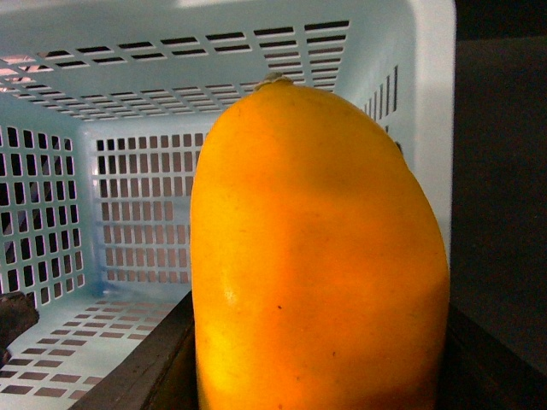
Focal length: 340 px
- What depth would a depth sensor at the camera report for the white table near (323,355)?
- I don't see the white table anywhere in the frame.
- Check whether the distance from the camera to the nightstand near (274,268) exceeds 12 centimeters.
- I can't find the nightstand in this picture.
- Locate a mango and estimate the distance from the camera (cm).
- (317,257), 6.1 centimeters
